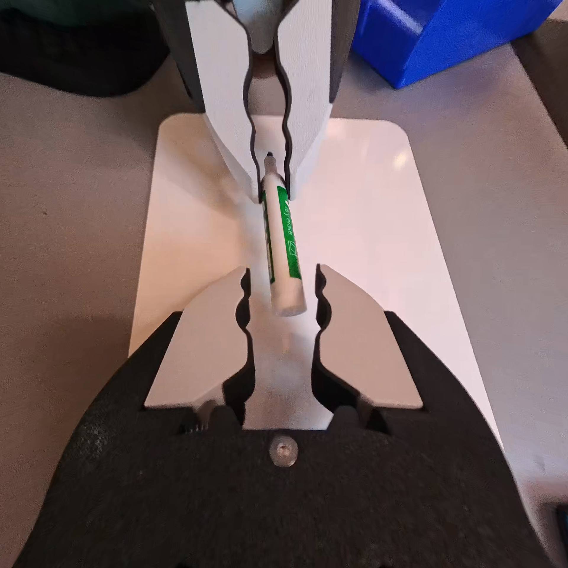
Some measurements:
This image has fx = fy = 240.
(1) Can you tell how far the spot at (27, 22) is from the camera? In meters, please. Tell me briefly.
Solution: The range from the camera to the spot at (27, 22) is 0.213 meters.
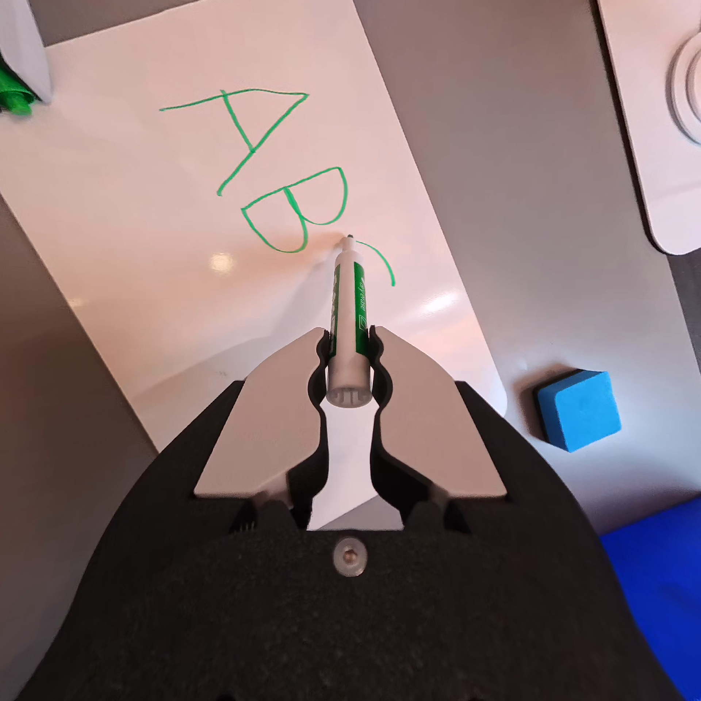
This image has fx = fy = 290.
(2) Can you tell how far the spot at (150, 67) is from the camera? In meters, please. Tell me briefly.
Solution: The range from the camera to the spot at (150, 67) is 0.168 meters.
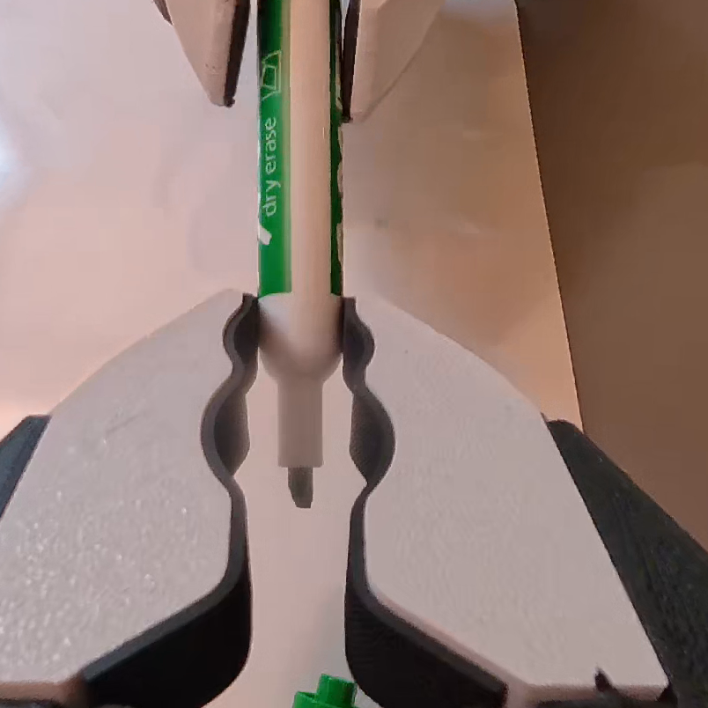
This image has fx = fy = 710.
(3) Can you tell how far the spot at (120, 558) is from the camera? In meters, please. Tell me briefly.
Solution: The range from the camera to the spot at (120, 558) is 0.074 meters.
